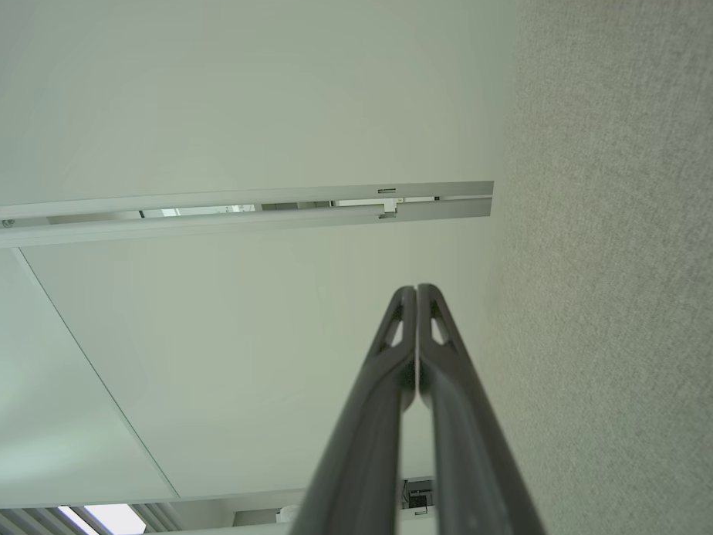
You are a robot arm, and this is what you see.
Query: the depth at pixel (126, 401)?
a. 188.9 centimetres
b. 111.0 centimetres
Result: b
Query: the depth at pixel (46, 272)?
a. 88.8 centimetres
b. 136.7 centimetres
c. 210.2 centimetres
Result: a
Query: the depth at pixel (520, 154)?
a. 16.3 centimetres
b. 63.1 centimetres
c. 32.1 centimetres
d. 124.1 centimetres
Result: c
